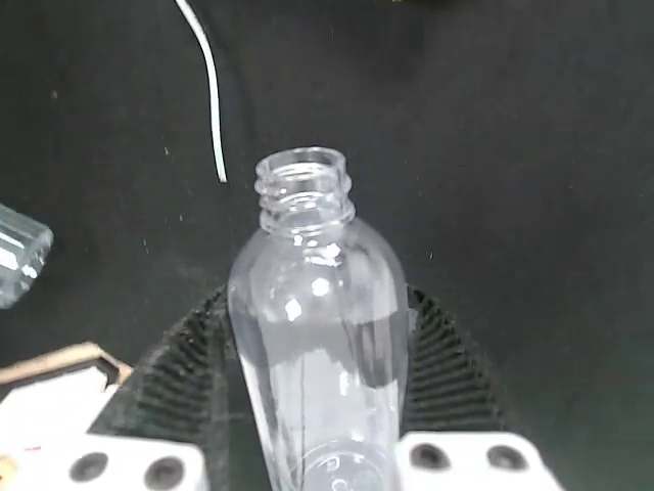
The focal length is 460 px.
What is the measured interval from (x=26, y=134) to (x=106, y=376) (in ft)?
0.437

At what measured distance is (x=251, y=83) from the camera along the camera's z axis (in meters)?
0.229

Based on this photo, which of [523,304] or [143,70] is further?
[523,304]

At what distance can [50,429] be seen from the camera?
0.845 ft

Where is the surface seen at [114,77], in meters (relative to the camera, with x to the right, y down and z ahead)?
(-0.098, -0.077, 0.221)

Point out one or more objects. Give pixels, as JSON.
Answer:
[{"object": "open-necked clear bottle", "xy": [307, 205]}]

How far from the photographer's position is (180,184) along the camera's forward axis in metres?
0.238

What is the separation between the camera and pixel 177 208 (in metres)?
0.241

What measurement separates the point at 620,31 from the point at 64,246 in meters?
0.313

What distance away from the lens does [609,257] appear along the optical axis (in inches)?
10.98

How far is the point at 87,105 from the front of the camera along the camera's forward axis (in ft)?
0.731

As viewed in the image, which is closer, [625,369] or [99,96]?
[99,96]

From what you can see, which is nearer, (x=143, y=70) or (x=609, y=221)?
(x=143, y=70)

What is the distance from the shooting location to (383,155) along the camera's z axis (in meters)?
0.246

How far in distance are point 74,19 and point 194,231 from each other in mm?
112

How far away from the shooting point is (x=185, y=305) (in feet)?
0.841

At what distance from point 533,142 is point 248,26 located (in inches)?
6.37

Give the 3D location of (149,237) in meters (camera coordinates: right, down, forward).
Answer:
(-0.090, -0.001, 0.244)
